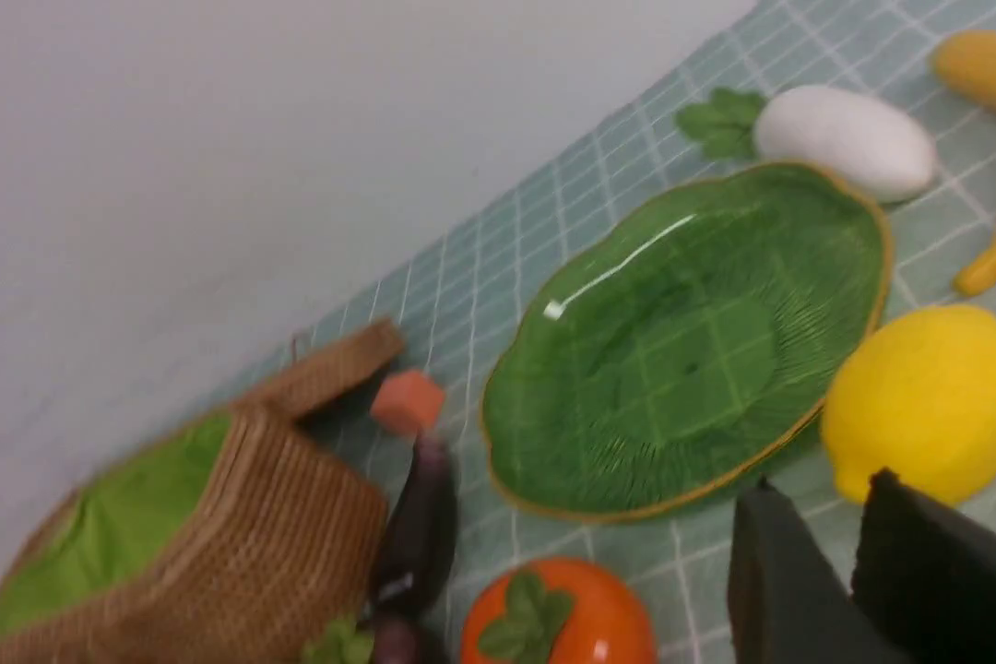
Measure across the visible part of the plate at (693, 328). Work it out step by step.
Actual span ≈ 24.1 cm
Edge pixels: (501, 489), (871, 201)
Span in pixels = sqrt((871 - 501)^2 + (489 - 201)^2) = 469 px
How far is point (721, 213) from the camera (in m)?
0.487
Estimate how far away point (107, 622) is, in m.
0.452
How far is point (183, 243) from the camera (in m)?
0.831
